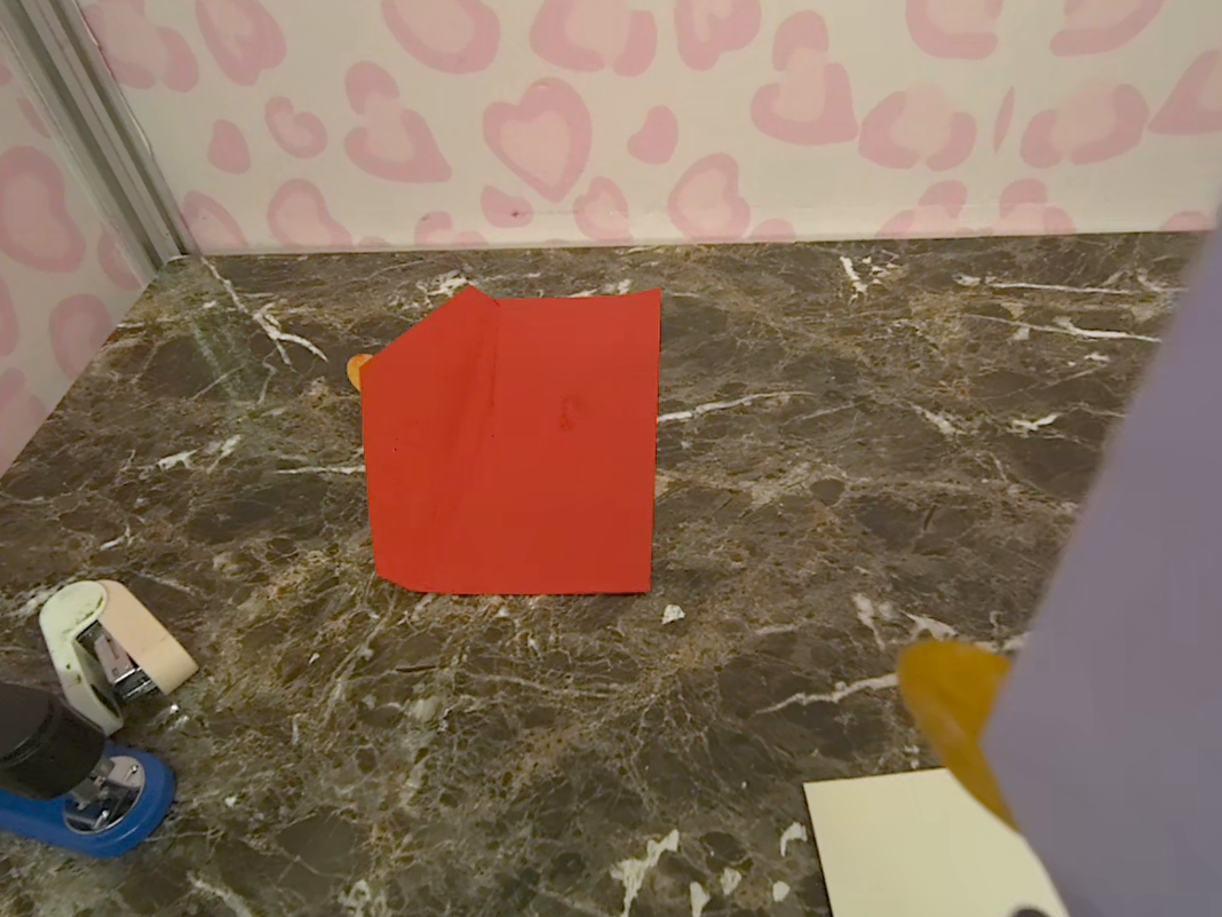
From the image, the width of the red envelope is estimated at 5.7 inches.
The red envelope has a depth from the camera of 16.9 inches.
